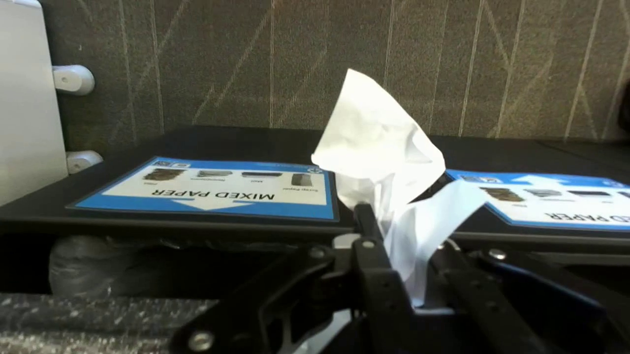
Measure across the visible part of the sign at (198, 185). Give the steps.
Real size: about 27.9 cm
Opposite edges: (115, 182), (330, 192)
Size in pixels = sqrt((330 - 115)^2 + (192 - 182)^2) = 215 px
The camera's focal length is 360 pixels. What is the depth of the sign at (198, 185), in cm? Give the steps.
Depth = focal length * real size / size in pixels = 360 * 27.9 / 215 = 46.7 cm
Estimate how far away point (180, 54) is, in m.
0.951
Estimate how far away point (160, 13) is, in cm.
92.0
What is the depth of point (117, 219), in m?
0.372
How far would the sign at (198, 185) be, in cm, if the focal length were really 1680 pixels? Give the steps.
Depth = focal length * real size / size in pixels = 1680 * 27.9 / 215 = 218.0 cm
